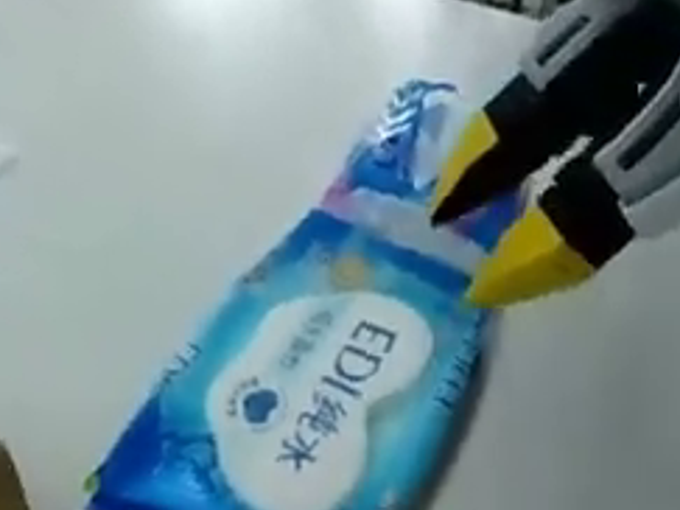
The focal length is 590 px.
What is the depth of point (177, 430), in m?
0.227
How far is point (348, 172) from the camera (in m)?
0.302
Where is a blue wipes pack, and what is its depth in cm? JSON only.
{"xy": [286, 446], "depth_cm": 21.9}
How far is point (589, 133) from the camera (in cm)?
19.3
